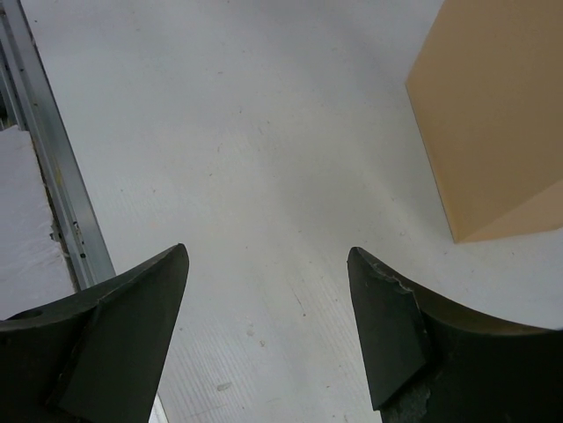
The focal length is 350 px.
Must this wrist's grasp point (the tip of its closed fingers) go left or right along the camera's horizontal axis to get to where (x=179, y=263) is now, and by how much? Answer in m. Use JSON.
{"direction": "left", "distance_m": 0.036}

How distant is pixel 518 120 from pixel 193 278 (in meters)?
0.31

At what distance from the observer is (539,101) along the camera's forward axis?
223 mm

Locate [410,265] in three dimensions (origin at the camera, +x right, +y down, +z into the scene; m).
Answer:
(0.130, 0.049, 0.348)

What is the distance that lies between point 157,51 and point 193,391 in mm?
416

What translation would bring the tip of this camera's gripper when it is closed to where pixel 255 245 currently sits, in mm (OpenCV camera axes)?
(-21, 13, 212)

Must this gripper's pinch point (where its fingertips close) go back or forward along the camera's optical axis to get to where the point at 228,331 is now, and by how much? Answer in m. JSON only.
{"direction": "forward", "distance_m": 0.183}

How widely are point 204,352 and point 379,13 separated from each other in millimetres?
476

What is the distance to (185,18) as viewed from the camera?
475mm

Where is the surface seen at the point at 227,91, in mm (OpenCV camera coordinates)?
(-68, -157, 430)

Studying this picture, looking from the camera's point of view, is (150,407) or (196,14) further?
(196,14)

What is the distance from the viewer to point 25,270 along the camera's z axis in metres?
0.36

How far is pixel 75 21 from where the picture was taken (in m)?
0.48

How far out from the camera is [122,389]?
9.1 cm

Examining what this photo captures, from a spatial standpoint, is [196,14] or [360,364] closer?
[360,364]

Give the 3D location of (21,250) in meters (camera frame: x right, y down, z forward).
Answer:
(-0.281, 0.037, 0.367)

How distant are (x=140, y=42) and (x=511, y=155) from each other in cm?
46.1

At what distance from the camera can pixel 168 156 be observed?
40.2 centimetres

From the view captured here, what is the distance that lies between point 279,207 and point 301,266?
2.70 inches

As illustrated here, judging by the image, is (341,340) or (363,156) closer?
(341,340)

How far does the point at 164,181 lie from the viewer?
0.39 m

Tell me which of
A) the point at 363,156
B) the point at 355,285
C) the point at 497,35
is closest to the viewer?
the point at 355,285

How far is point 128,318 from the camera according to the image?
3.73 inches

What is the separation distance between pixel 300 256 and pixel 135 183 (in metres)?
0.20

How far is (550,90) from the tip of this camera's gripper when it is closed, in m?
0.21

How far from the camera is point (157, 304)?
0.377ft

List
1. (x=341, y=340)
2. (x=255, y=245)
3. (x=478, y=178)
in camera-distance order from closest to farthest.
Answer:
(x=478, y=178)
(x=341, y=340)
(x=255, y=245)
